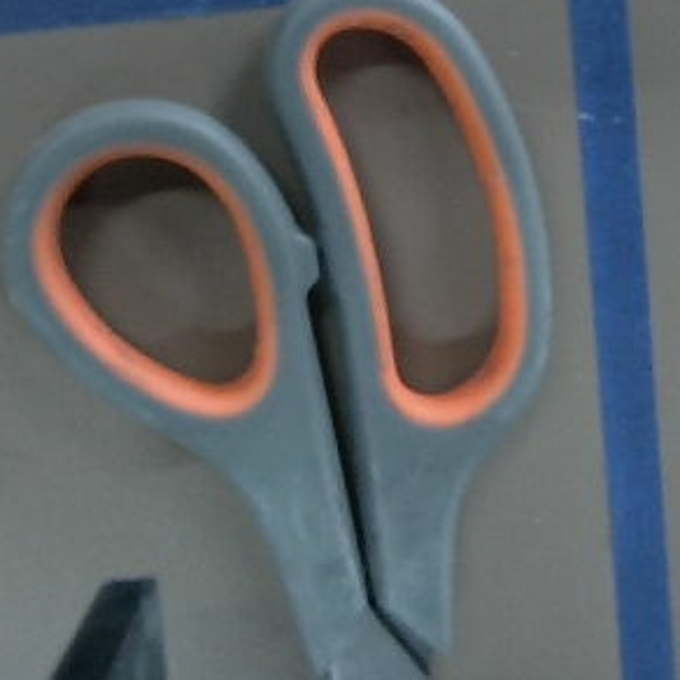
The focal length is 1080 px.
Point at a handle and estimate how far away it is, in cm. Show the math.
Location: (420, 441)
Edges: (333, 325), (548, 281)
Apparent span = √((548 − 333)² + (325 − 281)²) = 219 px
Physical span ≈ 3.6 cm
Depth = focal length × physical span / apparent span = 1080 × 3.6 / 219 = 17.8 cm
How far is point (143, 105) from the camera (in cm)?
15.9
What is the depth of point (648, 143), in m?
0.177
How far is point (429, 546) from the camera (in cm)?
17.1
